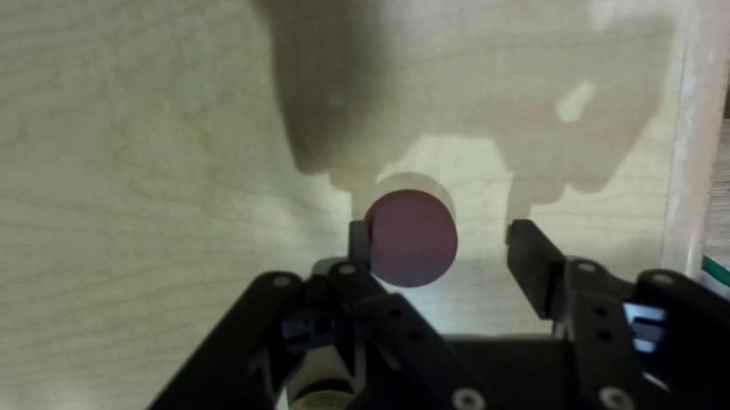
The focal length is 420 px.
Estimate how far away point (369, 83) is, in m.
0.164
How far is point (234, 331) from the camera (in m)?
0.095
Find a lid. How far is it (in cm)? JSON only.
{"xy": [414, 239], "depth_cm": 16.2}
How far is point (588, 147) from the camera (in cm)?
16.6
